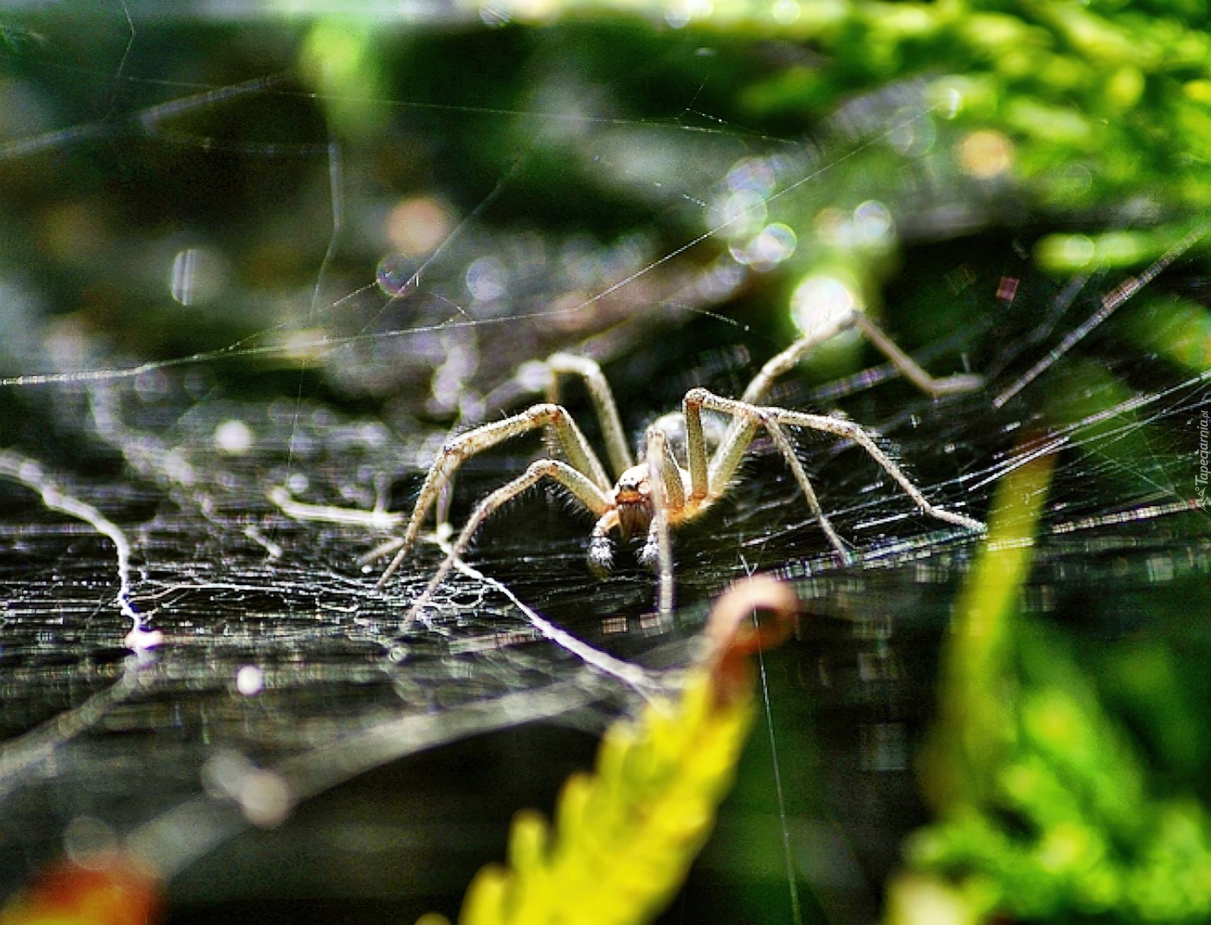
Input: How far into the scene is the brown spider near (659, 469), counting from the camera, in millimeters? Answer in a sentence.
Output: The camera sees the brown spider near (659, 469) at a depth of 66mm.
